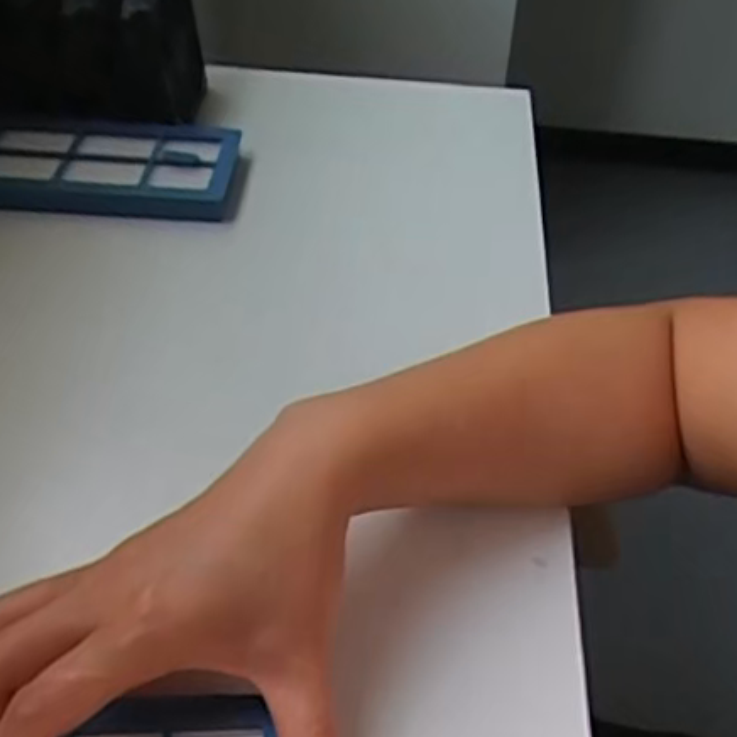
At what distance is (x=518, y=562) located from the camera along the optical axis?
0.40 m

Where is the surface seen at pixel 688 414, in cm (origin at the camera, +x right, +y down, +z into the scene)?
(13.8, 2.0, 40.2)

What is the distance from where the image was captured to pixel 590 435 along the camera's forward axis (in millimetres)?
400

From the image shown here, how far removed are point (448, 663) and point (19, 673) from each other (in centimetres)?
15.6

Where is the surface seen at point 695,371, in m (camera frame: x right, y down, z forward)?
(0.142, 0.001, 0.406)

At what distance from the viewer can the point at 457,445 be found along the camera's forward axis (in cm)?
37.6

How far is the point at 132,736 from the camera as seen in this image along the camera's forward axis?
0.33 meters

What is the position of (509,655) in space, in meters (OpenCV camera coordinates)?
(0.056, 0.113, 0.374)

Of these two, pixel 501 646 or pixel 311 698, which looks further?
pixel 501 646

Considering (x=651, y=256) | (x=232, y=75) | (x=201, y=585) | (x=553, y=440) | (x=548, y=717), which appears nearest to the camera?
(x=201, y=585)

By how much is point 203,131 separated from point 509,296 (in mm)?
502

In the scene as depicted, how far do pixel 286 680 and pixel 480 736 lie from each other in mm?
84

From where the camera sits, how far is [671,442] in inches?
16.12

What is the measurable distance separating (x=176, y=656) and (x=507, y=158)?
0.62 m

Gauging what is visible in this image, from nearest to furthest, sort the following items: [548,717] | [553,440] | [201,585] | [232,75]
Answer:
1. [201,585]
2. [548,717]
3. [553,440]
4. [232,75]

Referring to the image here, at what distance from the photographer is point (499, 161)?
0.83m

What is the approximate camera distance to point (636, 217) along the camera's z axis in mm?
1989

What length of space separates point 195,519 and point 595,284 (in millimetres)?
1804

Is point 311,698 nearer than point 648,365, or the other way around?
point 311,698

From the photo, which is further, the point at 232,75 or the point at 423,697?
the point at 232,75

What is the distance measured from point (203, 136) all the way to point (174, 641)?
39.8 cm

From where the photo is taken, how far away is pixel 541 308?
1073mm

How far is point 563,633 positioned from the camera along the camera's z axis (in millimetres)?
382
